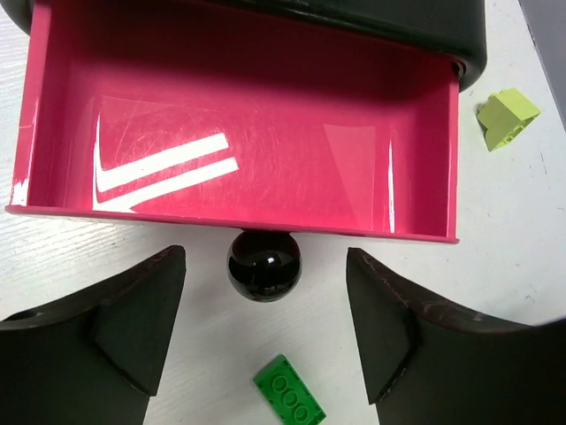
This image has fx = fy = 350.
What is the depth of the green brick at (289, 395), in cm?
27.8
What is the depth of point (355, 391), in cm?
31.0
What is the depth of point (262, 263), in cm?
13.2
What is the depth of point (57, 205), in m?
0.130
